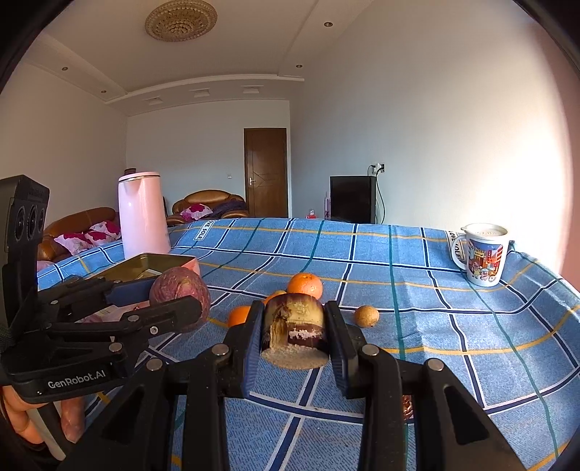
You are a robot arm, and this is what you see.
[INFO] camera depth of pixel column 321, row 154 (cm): 282.5
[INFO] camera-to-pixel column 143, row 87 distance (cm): 242.1
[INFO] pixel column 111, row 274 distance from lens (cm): 28.7
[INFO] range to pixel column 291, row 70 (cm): 273.3
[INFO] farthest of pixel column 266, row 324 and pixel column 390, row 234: pixel column 390, row 234
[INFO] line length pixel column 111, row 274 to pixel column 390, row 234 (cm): 54.6
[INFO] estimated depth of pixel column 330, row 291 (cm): 31.6
